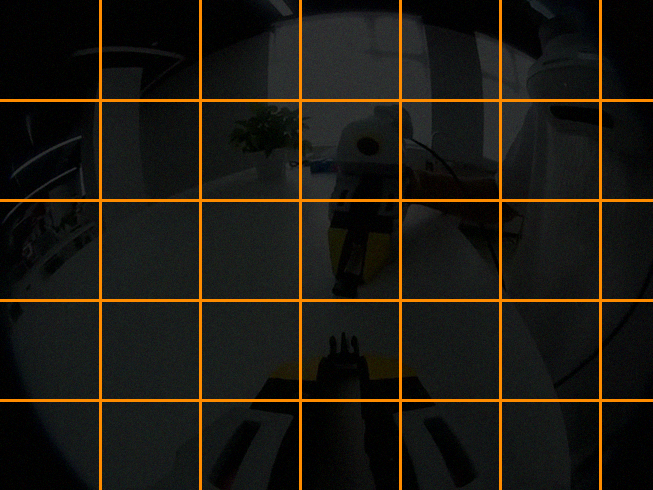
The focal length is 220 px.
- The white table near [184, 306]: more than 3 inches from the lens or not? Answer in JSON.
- {"result": true}
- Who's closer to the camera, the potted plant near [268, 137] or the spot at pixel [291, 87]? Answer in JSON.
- {"result": "potted plant near [268, 137]"}
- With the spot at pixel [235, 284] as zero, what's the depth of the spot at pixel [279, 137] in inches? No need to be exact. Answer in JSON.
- {"result_in": 22}
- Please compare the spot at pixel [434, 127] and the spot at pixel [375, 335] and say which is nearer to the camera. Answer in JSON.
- {"result": "spot at pixel [375, 335]"}
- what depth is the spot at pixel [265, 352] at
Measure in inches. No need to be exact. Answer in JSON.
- {"result_in": 5}
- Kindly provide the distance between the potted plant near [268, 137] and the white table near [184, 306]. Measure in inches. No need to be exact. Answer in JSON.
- {"result_in": 31}
